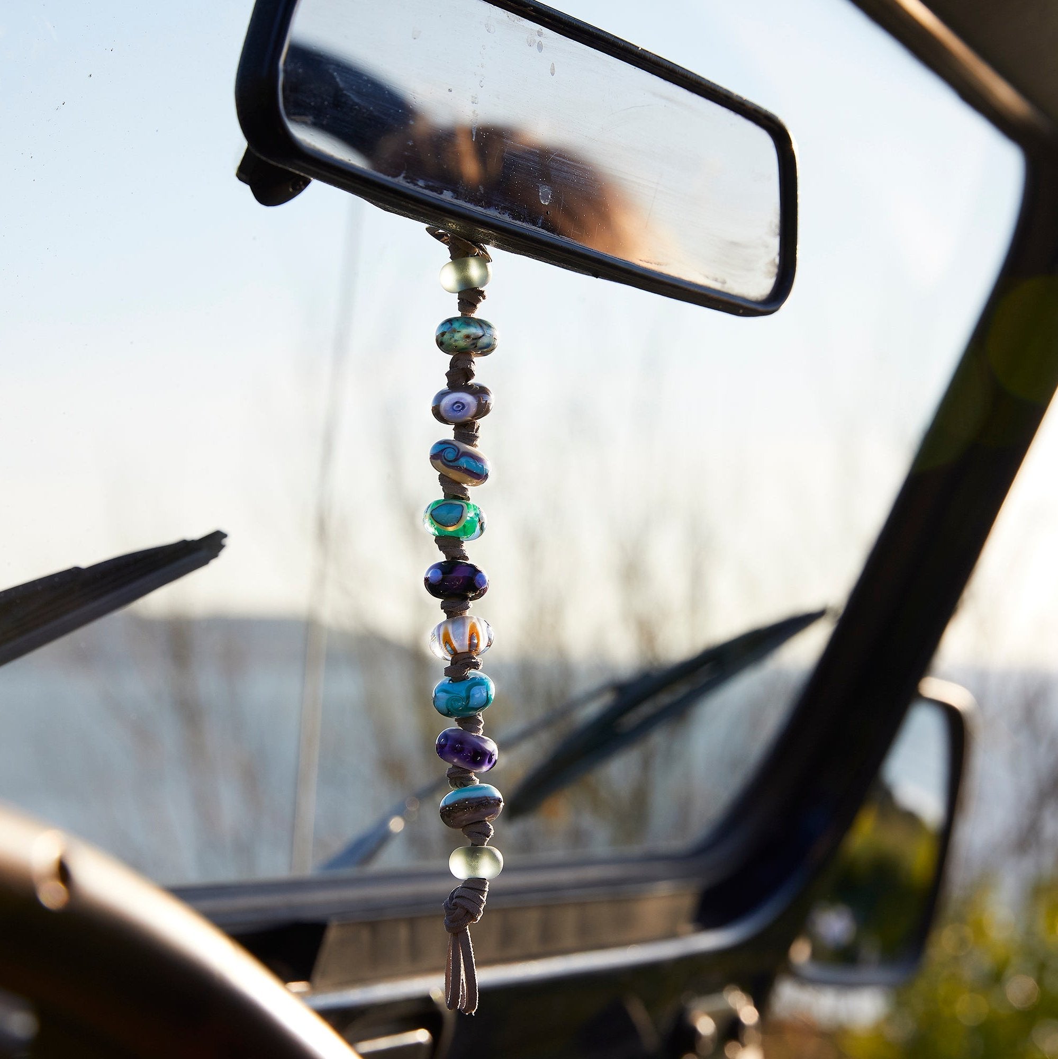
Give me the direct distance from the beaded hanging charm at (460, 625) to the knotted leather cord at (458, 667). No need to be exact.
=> 1 centimetre
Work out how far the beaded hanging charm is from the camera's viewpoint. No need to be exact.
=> 40 centimetres
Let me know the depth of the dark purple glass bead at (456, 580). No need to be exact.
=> 40 centimetres
